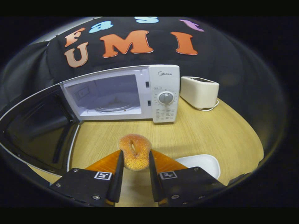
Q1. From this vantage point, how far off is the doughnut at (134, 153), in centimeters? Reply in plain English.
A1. From the lens, the doughnut at (134, 153) is about 12.9 centimeters away.

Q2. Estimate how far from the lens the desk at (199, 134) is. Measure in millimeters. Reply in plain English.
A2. The estimated depth of the desk at (199, 134) from the camera is 301 millimeters.

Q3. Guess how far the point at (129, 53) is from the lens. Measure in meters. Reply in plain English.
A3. The camera sees the point at (129, 53) at a depth of 0.616 meters.

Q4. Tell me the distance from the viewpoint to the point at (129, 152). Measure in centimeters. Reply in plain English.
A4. The depth of the point at (129, 152) is 12.7 centimeters.

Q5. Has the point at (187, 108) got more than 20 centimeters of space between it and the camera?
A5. yes

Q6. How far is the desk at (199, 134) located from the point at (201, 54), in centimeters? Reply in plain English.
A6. The actual distance between the desk at (199, 134) and the point at (201, 54) is close to 68.8 centimeters.

